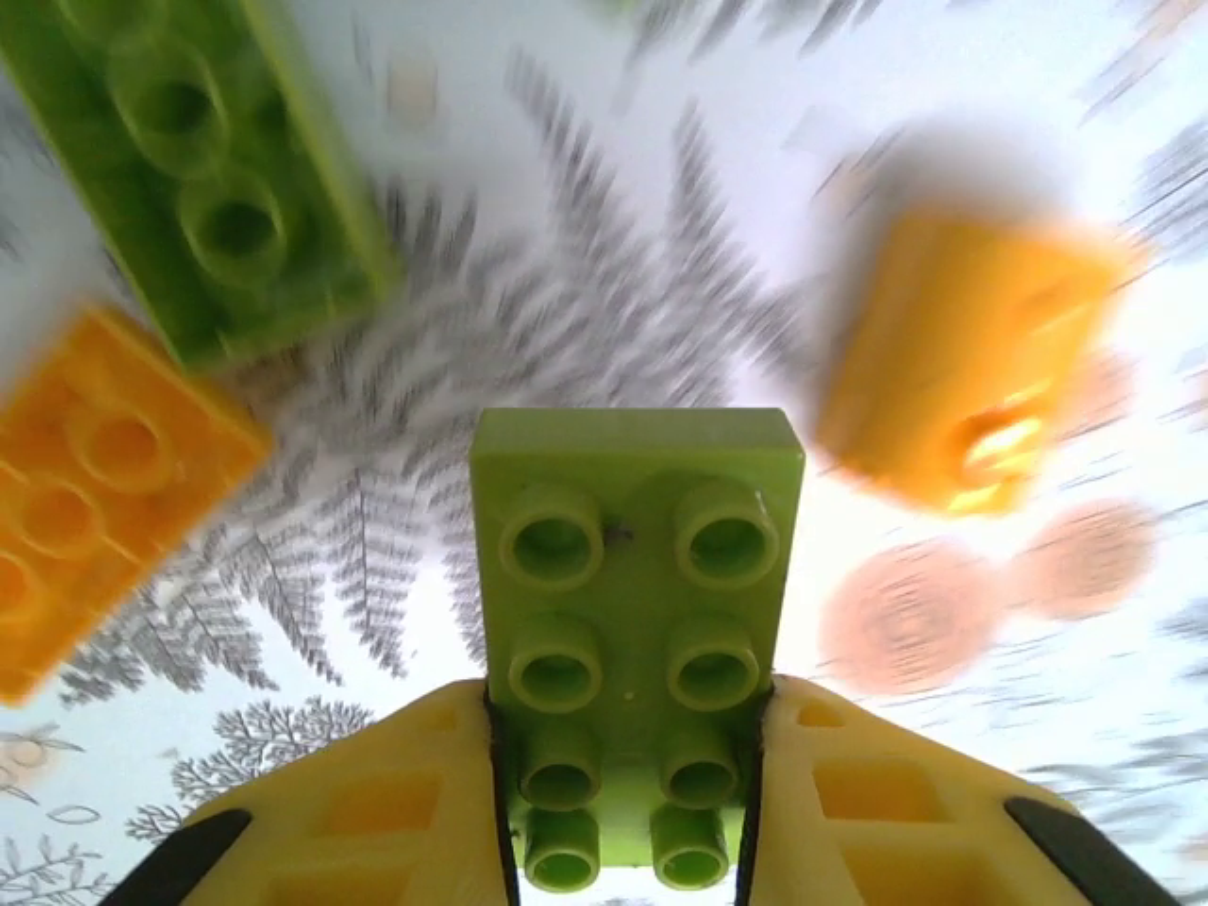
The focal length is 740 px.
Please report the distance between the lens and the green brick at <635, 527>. 7.1 cm.
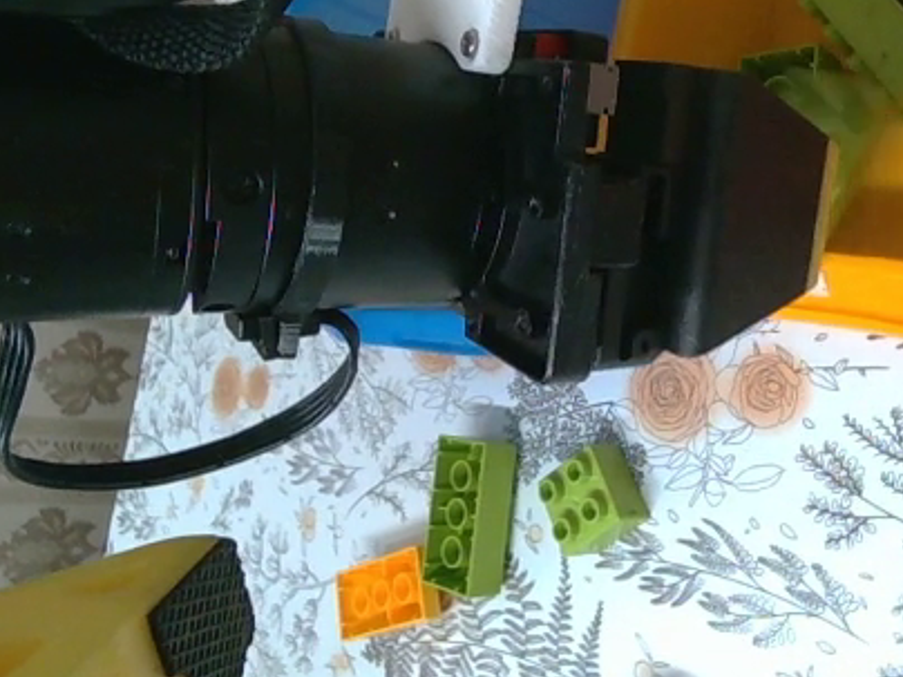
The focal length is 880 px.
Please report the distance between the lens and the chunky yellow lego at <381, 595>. 40.2 cm.
